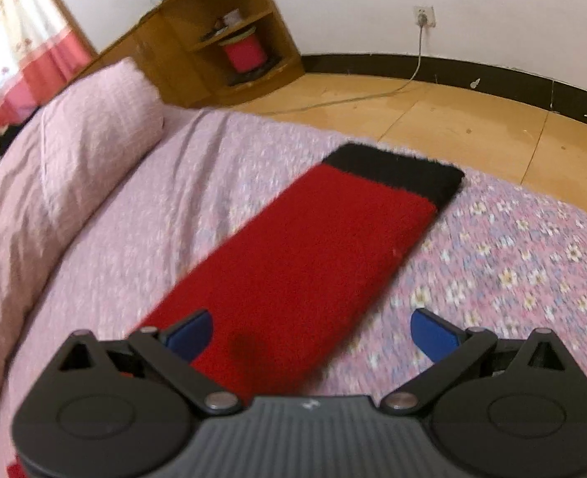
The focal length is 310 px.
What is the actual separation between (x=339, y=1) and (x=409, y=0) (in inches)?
13.64

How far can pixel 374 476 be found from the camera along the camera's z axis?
36 millimetres

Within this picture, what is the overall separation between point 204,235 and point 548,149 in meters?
1.05

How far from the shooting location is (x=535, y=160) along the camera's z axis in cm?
71.5

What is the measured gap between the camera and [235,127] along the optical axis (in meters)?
0.36

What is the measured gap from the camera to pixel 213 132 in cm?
37.5

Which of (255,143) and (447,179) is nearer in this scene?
(447,179)

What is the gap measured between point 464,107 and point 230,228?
1113mm

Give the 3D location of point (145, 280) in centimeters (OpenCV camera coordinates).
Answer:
(-14.3, 3.9, 27.0)

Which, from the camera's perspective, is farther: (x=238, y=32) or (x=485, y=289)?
(x=238, y=32)

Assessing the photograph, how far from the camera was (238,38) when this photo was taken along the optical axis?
138.9cm

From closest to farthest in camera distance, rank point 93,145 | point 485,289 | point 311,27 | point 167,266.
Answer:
point 485,289 < point 167,266 < point 93,145 < point 311,27

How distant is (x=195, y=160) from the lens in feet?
1.13

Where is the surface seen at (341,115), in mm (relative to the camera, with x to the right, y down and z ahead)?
(203, -531, 1237)

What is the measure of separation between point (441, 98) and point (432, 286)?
119.0 cm

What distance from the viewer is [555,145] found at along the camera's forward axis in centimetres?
70.4

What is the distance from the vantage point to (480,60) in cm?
89.5

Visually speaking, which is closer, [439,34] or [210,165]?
[210,165]

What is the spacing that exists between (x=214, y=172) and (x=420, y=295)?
240mm

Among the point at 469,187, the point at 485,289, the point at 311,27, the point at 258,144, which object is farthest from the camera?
the point at 311,27

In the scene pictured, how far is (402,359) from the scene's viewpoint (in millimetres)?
144

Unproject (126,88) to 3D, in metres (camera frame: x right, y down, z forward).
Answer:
(-0.295, -0.259, 0.432)

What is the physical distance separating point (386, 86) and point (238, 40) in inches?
33.16
